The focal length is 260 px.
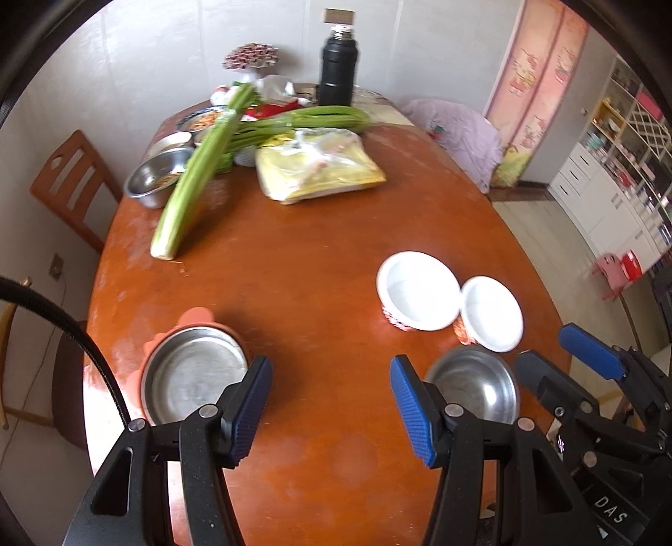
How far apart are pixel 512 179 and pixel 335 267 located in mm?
2377

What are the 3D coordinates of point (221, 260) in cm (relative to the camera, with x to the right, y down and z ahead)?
(-17.0, -5.0, 36.1)

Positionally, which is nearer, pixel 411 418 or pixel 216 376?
pixel 411 418

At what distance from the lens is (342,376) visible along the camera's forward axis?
11.62 inches

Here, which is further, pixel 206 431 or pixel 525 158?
pixel 525 158

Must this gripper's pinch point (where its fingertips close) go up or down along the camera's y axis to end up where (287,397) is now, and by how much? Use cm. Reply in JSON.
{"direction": "down", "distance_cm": 8.5}

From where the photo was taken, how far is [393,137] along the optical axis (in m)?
0.595

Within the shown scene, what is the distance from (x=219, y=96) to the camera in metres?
0.579

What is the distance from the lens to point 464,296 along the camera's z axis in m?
0.299

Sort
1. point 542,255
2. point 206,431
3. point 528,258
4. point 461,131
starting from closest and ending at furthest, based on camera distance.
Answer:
1. point 206,431
2. point 528,258
3. point 461,131
4. point 542,255

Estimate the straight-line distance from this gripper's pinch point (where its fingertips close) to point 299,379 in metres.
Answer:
0.177

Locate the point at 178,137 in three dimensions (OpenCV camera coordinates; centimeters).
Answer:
(-37.4, -37.5, 45.5)

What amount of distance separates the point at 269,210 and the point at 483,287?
0.363 metres

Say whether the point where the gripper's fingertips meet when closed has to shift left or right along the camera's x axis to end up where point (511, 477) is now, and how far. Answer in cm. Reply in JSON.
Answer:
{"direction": "right", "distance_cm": 5.3}

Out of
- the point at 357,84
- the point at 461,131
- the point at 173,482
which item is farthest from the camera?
the point at 461,131

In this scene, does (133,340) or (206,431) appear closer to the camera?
(206,431)

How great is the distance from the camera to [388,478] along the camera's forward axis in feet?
0.775

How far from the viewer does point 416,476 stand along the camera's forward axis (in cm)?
23.7

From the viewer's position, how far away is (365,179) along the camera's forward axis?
0.424m

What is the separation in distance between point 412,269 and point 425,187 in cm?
26.0

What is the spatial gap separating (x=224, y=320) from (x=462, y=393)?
1.070 feet

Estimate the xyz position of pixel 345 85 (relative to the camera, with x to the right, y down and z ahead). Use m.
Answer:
(0.032, -0.564, 0.531)

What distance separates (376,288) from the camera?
0.357 metres

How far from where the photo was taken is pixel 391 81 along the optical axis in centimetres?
88.4

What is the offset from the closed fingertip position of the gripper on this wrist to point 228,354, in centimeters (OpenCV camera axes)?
(-12.0, 3.5, 14.2)

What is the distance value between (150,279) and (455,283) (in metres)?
0.451

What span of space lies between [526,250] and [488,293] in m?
1.730
